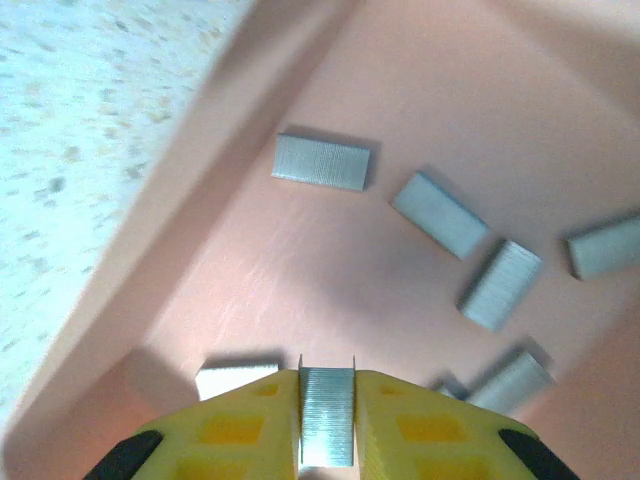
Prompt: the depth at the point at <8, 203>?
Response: Around 128mm.

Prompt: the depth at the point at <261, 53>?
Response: Around 83mm.

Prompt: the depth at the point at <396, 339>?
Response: Around 123mm.

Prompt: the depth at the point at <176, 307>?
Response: Around 127mm.

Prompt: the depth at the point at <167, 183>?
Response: Around 84mm.

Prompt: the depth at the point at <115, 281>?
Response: Around 91mm.

